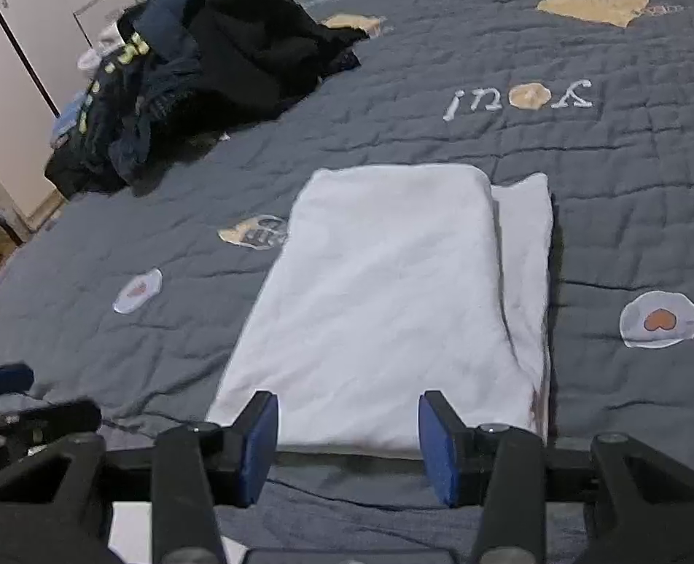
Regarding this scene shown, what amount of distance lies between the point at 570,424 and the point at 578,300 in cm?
11.6

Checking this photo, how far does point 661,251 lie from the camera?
0.43 metres

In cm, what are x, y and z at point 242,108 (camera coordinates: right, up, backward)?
(-16.9, 27.8, -83.6)

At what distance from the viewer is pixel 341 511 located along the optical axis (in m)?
0.38

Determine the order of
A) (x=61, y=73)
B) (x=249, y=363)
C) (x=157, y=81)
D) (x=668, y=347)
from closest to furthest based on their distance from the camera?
1. (x=668, y=347)
2. (x=249, y=363)
3. (x=157, y=81)
4. (x=61, y=73)

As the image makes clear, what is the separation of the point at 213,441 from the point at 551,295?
0.40 m

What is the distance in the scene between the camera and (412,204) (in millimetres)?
502

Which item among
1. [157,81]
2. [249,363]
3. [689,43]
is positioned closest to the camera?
[249,363]

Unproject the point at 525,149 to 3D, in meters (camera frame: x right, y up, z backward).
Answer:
(0.207, 0.153, -0.593)

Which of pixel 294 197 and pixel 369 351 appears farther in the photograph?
pixel 294 197

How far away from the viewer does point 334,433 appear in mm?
377

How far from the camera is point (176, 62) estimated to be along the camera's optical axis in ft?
2.67

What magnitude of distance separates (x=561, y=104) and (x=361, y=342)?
430mm

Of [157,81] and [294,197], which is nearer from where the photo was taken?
[294,197]

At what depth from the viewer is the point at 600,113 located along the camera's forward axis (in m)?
0.59

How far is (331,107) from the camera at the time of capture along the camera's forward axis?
80.7cm

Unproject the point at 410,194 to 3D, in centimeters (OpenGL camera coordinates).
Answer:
(6.0, 8.3, -50.9)

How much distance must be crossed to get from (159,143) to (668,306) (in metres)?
0.78

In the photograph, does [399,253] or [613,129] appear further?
[613,129]

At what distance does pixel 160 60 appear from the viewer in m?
0.81

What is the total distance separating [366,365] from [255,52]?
628 millimetres

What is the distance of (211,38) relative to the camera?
2.706 feet

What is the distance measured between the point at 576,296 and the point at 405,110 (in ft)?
1.35
